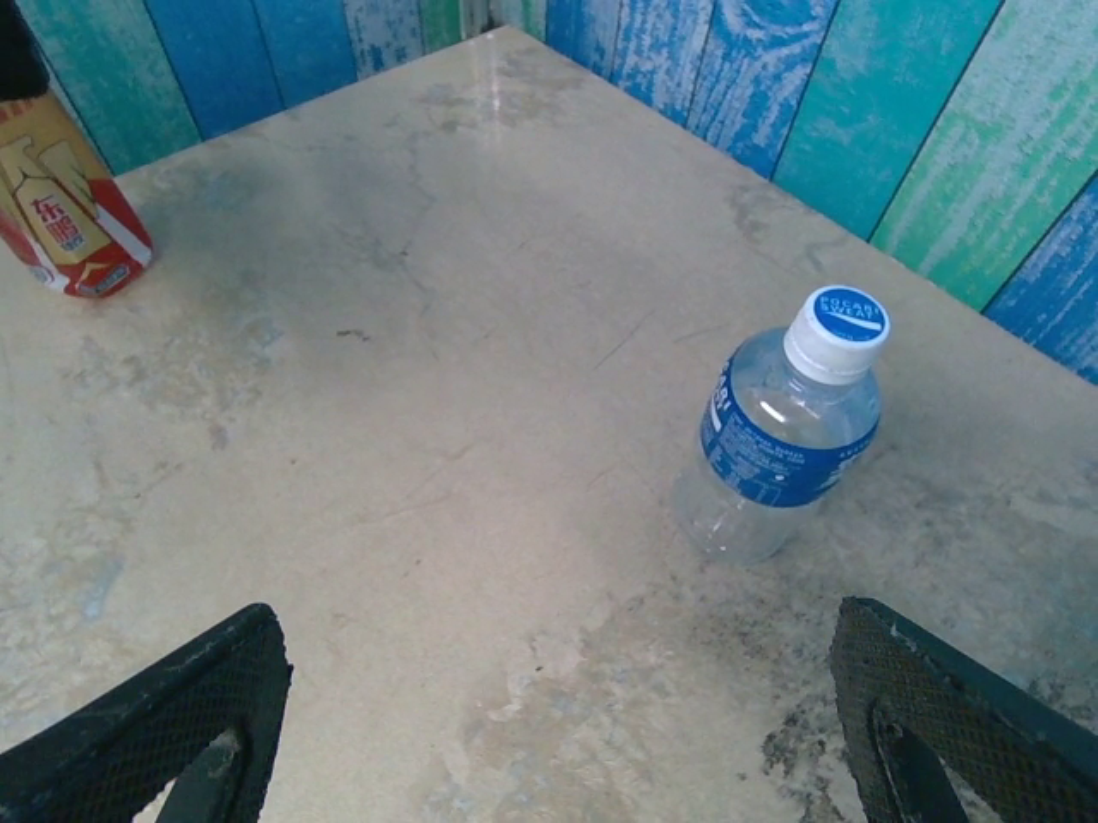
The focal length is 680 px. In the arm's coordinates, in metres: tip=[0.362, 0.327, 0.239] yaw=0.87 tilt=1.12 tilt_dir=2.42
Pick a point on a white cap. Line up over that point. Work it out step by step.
White cap: at (836, 335)
Spot straight below the gripper: (534, 808)
Error right in the picture ≈ 0.097 m
Error up in the picture ≈ 0.124 m
Picture right, in the arm's axes = (cos(yaw), sin(yaw)) = (cos(0.87), sin(0.87)) = (0.645, 0.764)
Picture up, in the arm's axes = (-sin(yaw), cos(yaw)) = (-0.764, 0.645)
Move = error right * picture right + error up * picture up = 0.097 * (0.645, 0.764) + 0.124 * (-0.764, 0.645) = (-0.032, 0.154) m
Target = tip + move = (0.362, 0.327) + (-0.032, 0.154) = (0.330, 0.481) m
Distance to move = sqrt((-0.032)^2 + 0.154^2) = 0.157 m
Already lined up (within 0.02 m)? 0.157 >= 0.02, so no
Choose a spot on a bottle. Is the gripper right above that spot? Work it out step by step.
Bottle: at (791, 415)
Spot straight below the gripper: (534, 808)
Error right in the picture ≈ 0.092 m
Error up in the picture ≈ 0.117 m
Picture right, in the arm's axes = (cos(yaw), sin(yaw)) = (cos(0.87), sin(0.87)) = (0.645, 0.764)
Picture up, in the arm's axes = (-sin(yaw), cos(yaw)) = (-0.764, 0.645)
Move = error right * picture right + error up * picture up = 0.092 * (0.645, 0.764) + 0.117 * (-0.764, 0.645) = (-0.030, 0.146) m
Target = tip + move = (0.362, 0.327) + (-0.030, 0.146) = (0.332, 0.473) m
Distance to move = sqrt((-0.030)^2 + 0.146^2) = 0.149 m
Lined up (within 0.02 m)? 0.149 >= 0.02, so no
